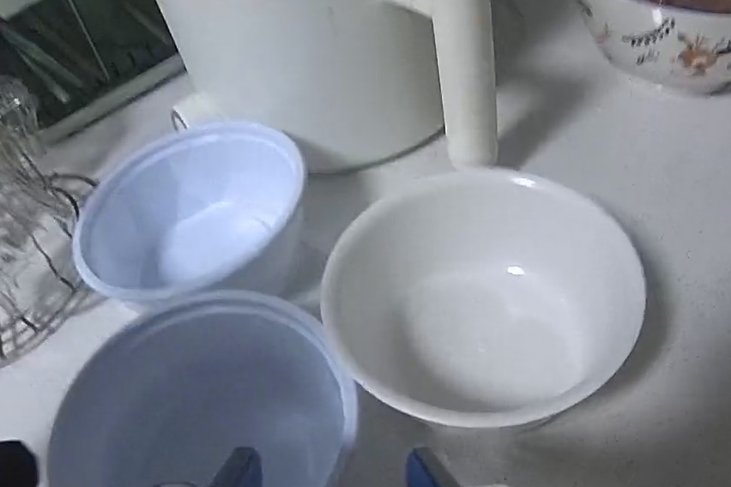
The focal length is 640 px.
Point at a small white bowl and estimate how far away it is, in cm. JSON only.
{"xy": [485, 297], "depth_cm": 27.2}
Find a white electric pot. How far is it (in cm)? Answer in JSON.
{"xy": [361, 49], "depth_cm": 28.1}
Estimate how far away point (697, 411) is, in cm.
21.8
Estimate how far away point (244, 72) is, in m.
0.296
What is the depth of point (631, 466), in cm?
21.3
